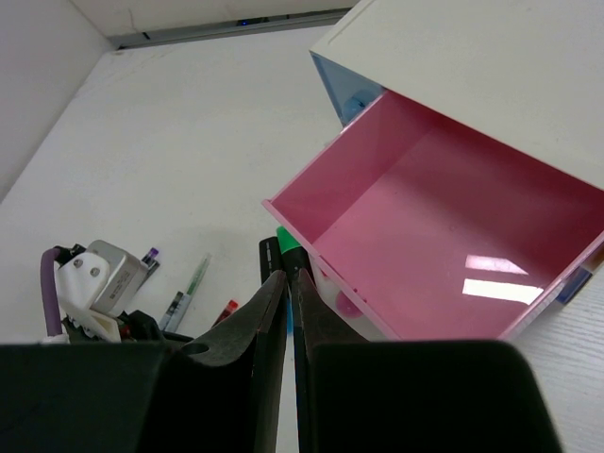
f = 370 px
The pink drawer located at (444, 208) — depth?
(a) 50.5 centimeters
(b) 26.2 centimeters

b

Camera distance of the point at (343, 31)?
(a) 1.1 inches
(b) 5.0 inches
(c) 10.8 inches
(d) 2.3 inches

c

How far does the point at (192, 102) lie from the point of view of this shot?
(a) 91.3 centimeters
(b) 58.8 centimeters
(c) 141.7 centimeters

b

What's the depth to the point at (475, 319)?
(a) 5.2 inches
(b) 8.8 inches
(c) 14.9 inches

b

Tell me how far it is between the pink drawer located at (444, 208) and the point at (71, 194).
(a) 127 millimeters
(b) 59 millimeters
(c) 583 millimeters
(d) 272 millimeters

c

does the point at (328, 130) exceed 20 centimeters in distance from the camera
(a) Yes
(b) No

a

